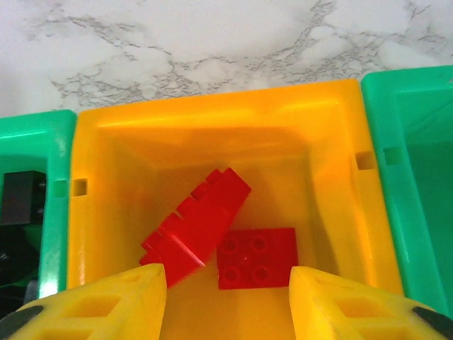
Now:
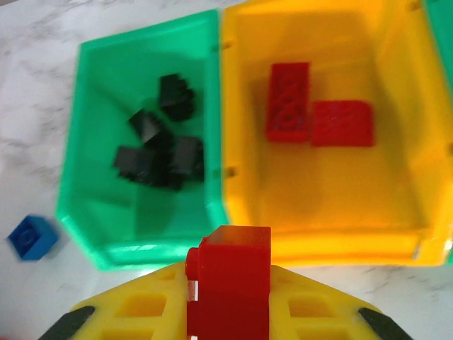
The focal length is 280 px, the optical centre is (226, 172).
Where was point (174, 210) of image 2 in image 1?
out of view
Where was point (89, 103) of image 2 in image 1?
out of view
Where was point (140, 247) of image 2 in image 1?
out of view
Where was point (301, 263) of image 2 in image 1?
out of view
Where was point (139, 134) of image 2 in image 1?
out of view
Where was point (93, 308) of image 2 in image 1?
on the gripper
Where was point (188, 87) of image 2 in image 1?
hidden
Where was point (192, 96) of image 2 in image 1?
hidden
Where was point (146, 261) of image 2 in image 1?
out of view
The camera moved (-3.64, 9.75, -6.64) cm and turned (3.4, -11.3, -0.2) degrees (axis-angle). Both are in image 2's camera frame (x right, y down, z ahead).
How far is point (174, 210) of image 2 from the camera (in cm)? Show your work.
Same point in image 1: out of view, so can't triangulate
Depth ≈ 24.8 cm
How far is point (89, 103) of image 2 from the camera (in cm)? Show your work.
Same point in image 1: out of view, so can't triangulate
Depth ≈ 21.7 cm
